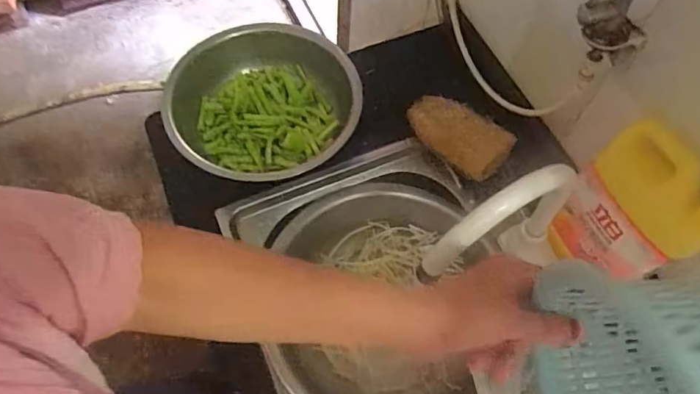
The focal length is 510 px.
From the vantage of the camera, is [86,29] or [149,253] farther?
[86,29]

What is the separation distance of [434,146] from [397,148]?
0.235 ft

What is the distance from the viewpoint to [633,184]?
22.11 inches

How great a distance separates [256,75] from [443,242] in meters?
0.474

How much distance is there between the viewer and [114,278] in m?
0.351

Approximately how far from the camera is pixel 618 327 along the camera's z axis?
1.229ft

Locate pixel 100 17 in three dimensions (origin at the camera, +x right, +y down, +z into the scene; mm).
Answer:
(-799, -574, 1646)

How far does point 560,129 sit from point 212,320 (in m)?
0.547

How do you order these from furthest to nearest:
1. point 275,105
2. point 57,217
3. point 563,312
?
point 275,105
point 563,312
point 57,217

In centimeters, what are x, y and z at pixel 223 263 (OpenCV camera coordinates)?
(-9.0, 4.7, 36.3)

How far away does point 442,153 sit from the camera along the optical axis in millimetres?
711

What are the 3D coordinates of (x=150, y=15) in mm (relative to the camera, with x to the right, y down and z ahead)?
(-646, -590, 1670)

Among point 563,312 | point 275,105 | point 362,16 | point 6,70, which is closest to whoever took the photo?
point 563,312

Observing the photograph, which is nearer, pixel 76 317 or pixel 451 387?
pixel 76 317

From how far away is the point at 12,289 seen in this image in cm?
28.3

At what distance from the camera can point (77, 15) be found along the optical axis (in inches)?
63.36

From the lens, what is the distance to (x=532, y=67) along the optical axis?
1.093m

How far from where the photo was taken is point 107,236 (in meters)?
0.345

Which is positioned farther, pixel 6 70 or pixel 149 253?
pixel 6 70

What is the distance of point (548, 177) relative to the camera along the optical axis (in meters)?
0.436

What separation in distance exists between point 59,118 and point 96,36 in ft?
0.931

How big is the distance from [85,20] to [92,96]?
0.255m

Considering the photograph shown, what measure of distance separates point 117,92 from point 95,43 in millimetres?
184
